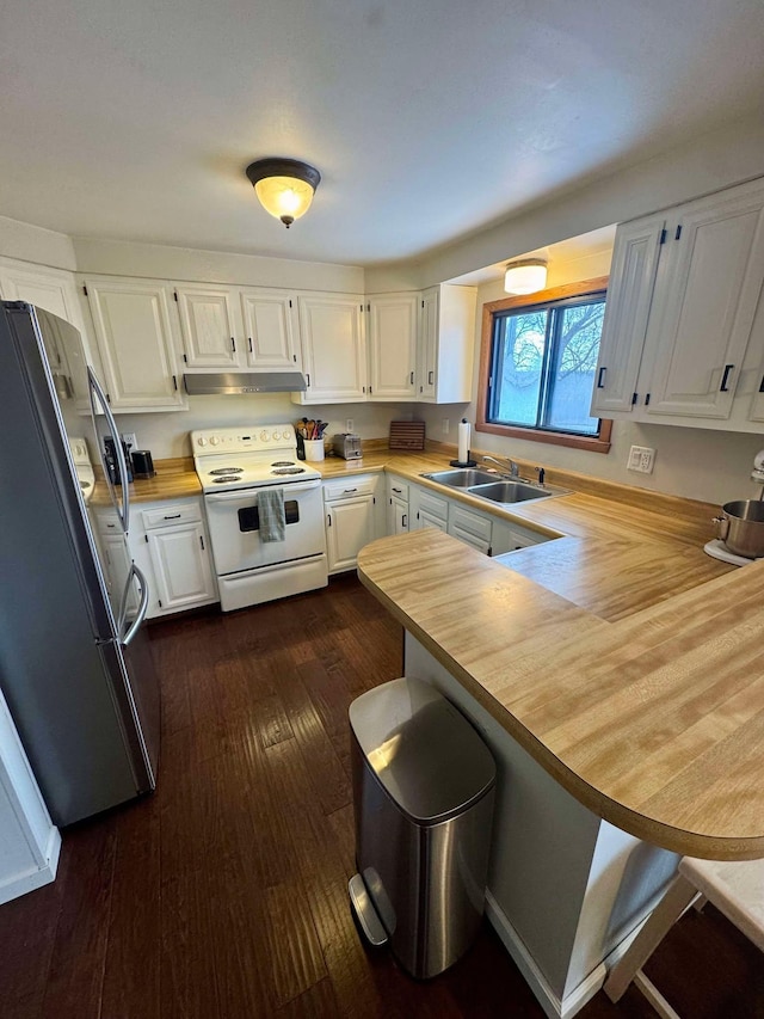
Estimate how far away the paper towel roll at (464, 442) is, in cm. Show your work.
Edge pixels: (464, 418), (463, 465)
Physical size ≈ 33.3 cm
Size in pixels = √((464 − 463)² + (465 − 418)²) = 47 px
Focal length ≈ 410 px
Depth = focal length × physical size ÷ size in pixels = 410 × 33.3 ÷ 47 = 290.5 cm
